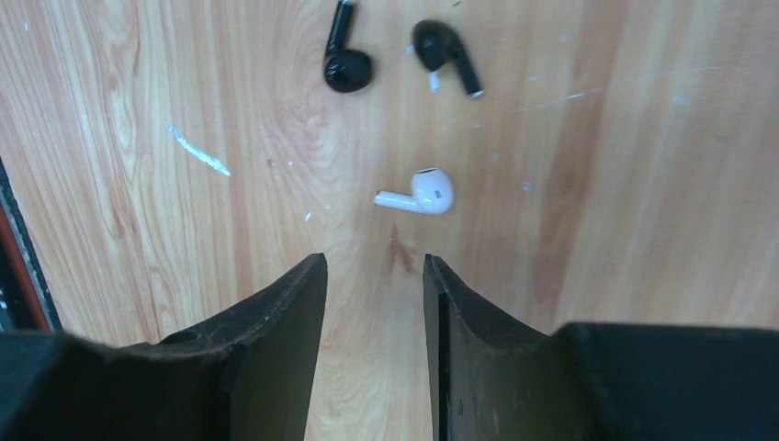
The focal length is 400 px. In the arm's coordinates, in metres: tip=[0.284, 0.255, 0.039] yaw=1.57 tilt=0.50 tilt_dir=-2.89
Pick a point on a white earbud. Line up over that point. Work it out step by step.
White earbud: at (418, 193)
Spot straight below the gripper: (381, 236)
Offset right in the image ≈ 0.016 m
Offset up in the image ≈ 0.024 m
Image right, in the arm's axes = (cos(yaw), sin(yaw)) = (cos(1.57), sin(1.57)) = (0.001, 1.000)
Image up, in the arm's axes = (-sin(yaw), cos(yaw)) = (-1.000, 0.001)
Move = offset right × image right + offset up × image up = 0.016 × (0.001, 1.000) + 0.024 × (-1.000, 0.001) = (-0.024, 0.016) m
Goal = tip + move = (0.284, 0.255) + (-0.024, 0.016) = (0.260, 0.271) m
Distance to move = √((-0.024)² + 0.016²) = 0.029 m
Lined up to begin with (within 0.02 m)? 0.029 ≥ 0.02, so no
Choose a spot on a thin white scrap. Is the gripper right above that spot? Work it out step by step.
Thin white scrap: at (197, 152)
Spot straight below the gripper: (381, 236)
Offset right in the image ≈ -0.082 m
Offset up in the image ≈ 0.036 m
Image right, in the arm's axes = (cos(yaw), sin(yaw)) = (cos(1.57), sin(1.57)) = (0.001, 1.000)
Image up, in the arm's axes = (-sin(yaw), cos(yaw)) = (-1.000, 0.001)
Move = offset right × image right + offset up × image up = -0.082 × (0.001, 1.000) + 0.036 × (-1.000, 0.001) = (-0.036, -0.082) m
Goal = tip + move = (0.284, 0.255) + (-0.036, -0.082) = (0.248, 0.173) m
Distance to move = √((-0.036)² + (-0.082)²) = 0.090 m
Lined up (within 0.02 m)? 0.090 ≥ 0.02, so no
